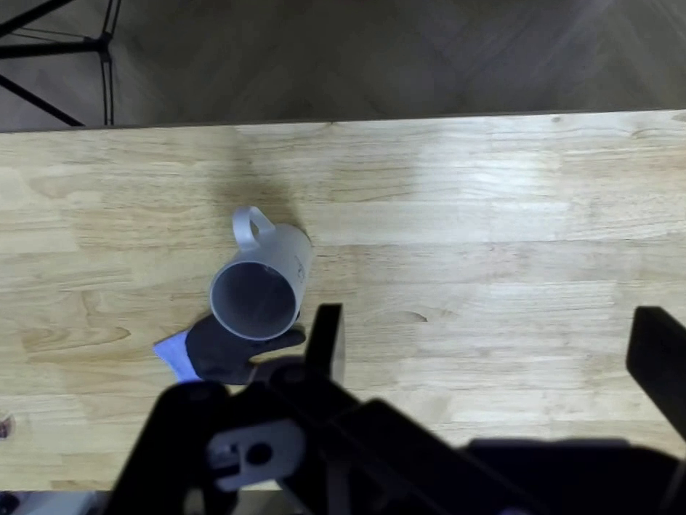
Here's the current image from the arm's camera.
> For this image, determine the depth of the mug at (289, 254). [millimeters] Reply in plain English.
The camera is separated from the mug at (289, 254) by 538 millimeters.
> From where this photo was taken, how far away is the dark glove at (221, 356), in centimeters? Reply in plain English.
The dark glove at (221, 356) is at a depth of 67.5 centimeters.
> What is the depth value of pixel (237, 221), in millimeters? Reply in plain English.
From the lens, pixel (237, 221) is about 509 millimeters away.
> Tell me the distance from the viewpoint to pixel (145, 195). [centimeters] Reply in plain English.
Pixel (145, 195) sits 61.9 centimeters from the camera.
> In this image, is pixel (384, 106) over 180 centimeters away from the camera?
No
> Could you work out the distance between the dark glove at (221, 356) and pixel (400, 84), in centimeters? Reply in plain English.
Between the dark glove at (221, 356) and pixel (400, 84), the distance is 77.6 centimeters.
